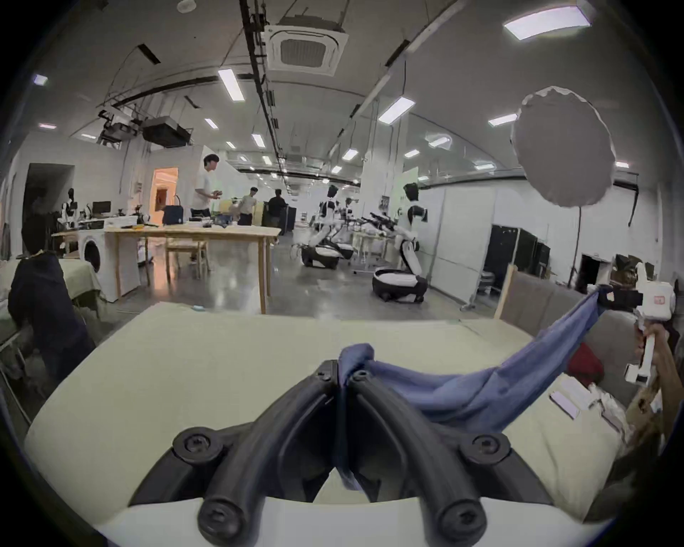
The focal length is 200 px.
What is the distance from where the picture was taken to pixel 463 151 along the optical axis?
6400mm

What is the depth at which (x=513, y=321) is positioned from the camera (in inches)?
37.69

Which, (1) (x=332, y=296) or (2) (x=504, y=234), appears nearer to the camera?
(1) (x=332, y=296)

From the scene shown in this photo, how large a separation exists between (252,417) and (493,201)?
3.164m

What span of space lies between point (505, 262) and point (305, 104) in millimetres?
7507

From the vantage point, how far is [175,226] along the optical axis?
144.1cm

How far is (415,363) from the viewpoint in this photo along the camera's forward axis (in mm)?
634

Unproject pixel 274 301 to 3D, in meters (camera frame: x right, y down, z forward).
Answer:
(-0.737, 0.294, 2.109)

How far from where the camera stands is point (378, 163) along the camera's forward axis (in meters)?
5.328

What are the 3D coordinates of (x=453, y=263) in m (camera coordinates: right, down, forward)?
(1.746, -0.163, 2.867)

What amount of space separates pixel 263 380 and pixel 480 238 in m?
2.993

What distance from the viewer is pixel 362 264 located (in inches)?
179.67

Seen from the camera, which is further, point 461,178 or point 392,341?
point 461,178

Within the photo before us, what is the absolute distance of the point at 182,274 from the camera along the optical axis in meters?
2.345

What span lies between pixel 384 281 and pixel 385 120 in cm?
374.9

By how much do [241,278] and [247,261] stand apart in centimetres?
107.2

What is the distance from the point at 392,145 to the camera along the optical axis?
204.30 inches

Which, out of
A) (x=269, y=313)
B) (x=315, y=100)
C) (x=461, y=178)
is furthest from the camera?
(x=461, y=178)

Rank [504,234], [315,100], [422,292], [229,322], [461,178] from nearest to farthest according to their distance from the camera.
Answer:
[229,322]
[422,292]
[504,234]
[315,100]
[461,178]

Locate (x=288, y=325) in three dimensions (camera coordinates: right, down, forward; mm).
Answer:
(-219, 209, 788)

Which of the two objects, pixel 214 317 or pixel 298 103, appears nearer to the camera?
pixel 214 317

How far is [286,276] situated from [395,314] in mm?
1711

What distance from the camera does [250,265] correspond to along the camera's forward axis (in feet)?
11.164
